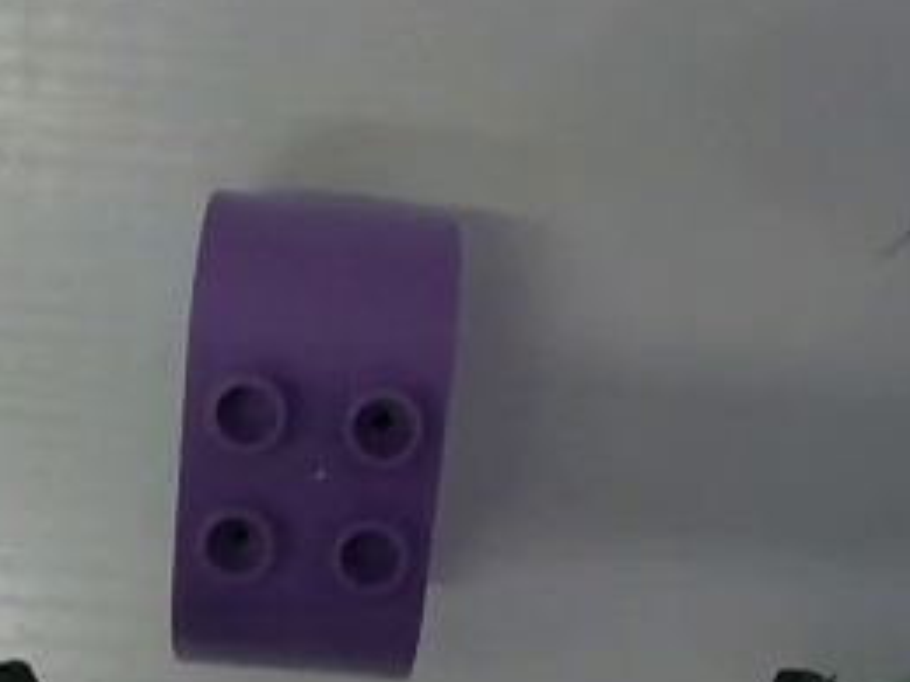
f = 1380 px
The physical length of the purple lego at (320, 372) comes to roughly 0.058 m.
